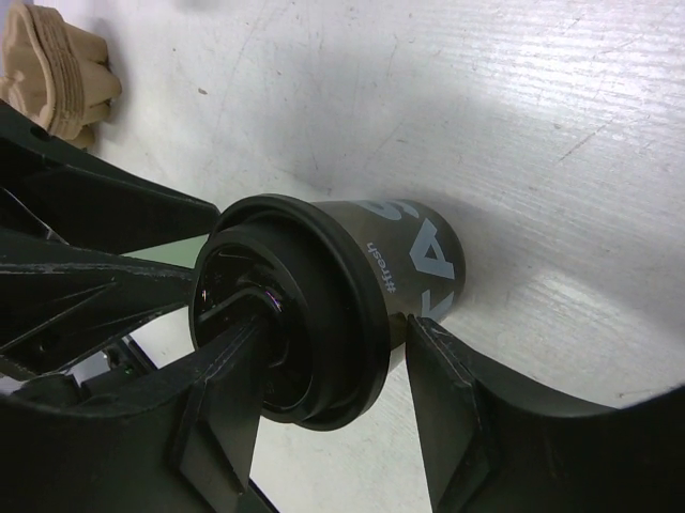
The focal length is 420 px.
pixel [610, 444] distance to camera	4 cm
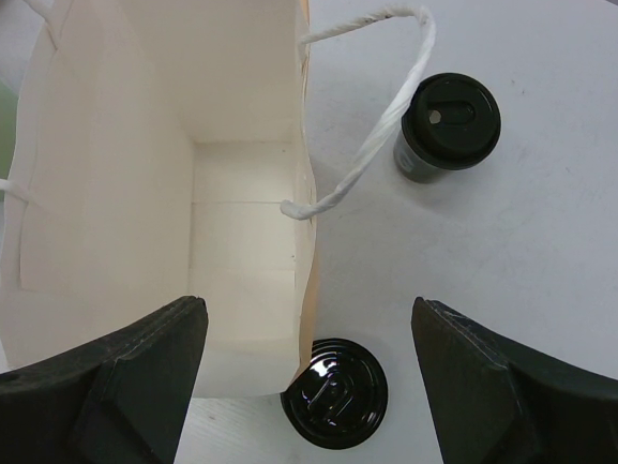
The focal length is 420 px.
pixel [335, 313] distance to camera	42 cm
